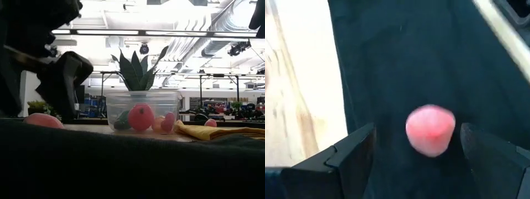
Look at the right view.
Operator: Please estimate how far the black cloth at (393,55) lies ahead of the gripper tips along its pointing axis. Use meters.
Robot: 0.077 m
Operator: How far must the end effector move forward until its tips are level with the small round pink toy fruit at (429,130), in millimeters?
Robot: 8 mm
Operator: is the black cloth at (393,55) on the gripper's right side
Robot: No
